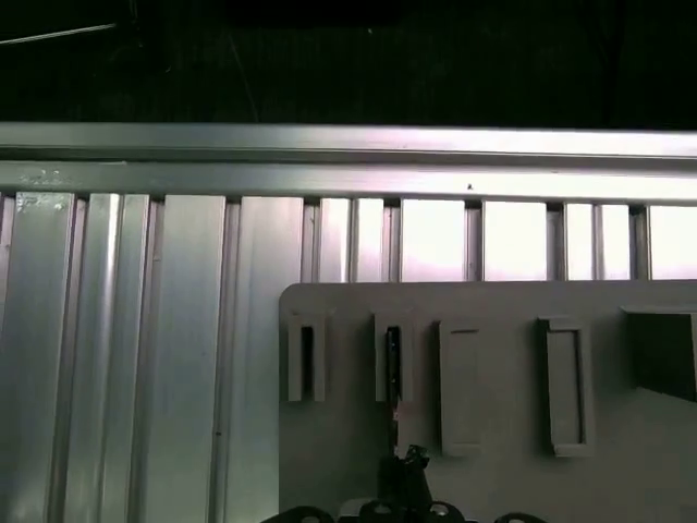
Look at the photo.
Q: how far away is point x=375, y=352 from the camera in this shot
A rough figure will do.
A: Roughly 18 cm.
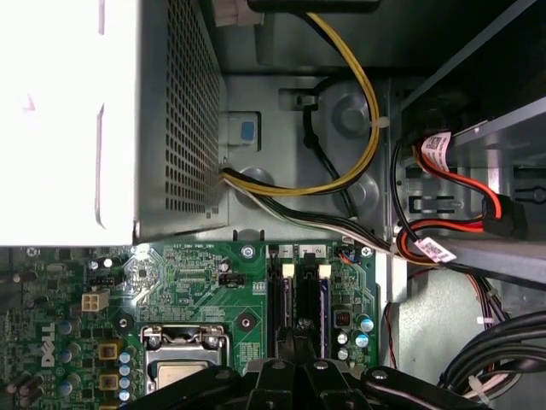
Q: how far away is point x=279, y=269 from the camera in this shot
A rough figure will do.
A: Roughly 20 cm.
